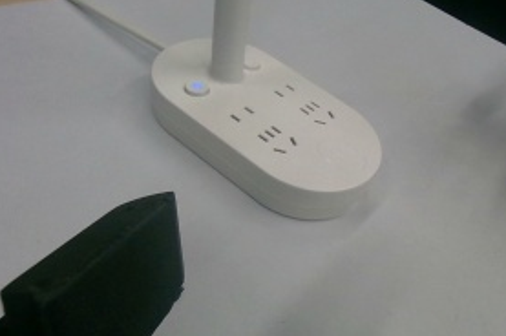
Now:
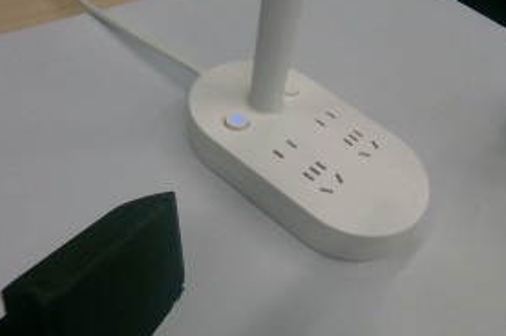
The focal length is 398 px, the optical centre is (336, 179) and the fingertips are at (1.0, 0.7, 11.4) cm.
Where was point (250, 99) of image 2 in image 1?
[211, 70]
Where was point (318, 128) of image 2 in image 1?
[276, 98]
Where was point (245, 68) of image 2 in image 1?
[207, 44]
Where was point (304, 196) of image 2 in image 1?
[258, 155]
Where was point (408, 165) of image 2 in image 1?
[362, 133]
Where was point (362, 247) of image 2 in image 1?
[313, 202]
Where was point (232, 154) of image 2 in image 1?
[191, 116]
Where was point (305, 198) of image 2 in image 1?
[259, 156]
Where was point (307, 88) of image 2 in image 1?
[268, 64]
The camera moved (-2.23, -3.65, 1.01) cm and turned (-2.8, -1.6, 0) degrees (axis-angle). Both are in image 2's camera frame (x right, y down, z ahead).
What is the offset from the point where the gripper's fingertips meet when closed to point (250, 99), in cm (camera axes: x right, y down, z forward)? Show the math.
In image 1: (211, 70)
Lens distortion: small
With the camera's turn undone = (211, 70) rotated by (2.8, 1.6, 0) degrees = (221, 50)
Disparity in y = 50 - 99 = -49 px
Pixels from centre = 50 - 179 = -129 px
Depth = (focal length * move down - pixels from centre * move ahead) / disparity = (398 * (-3.65) - (-129) * 1.01) / (-49) = (-1452.7 - (-130.29)) / (-49) = -1322.41 / (-49) = 27.0 cm
Right of the camera = (x - centre x) * depth / focal length = (250 - 336) * 27.0 / 398 = -5.8 cm
Down from the camera = (y - centre y) * depth / focal length = (99 - 179) * 27.0 / 398 = -5.4 cm
Offset = (right, down, depth) - fingertips = (-5.8, -5.4, 27.0) - (1.0, 0.7, 11.4) = (-6.8, -6.1, 15.6) cm
Between the fingers? no
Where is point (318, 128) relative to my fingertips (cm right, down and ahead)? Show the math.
In image 1: (276, 98)
Lens distortion: small
With the camera's turn undone = (276, 98) rotated by (2.8, 1.6, 0) degrees = (287, 78)
Disparity in y = 78 - 128 = -50 px
Pixels from centre = 78 - 179 = -101 px
Depth = (focal length * move down - pixels from centre * move ahead) / disparity = (398 * (-3.65) - (-101) * 1.01) / (-50) = (-1452.7 - (-102.01)) / (-50) = -1350.69 / (-50) = 27.0 cm
Right of the camera = (x - centre x) * depth / focal length = (318 - 336) * 27.0 / 398 = -1.2 cm
Down from the camera = (y - centre y) * depth / focal length = (128 - 179) * 27.0 / 398 = -3.5 cm
Offset = (right, down, depth) - fingertips = (-1.2, -3.5, 27.0) - (1.0, 0.7, 11.4) = (-2.2, -4.2, 15.6) cm
Between the fingers? no
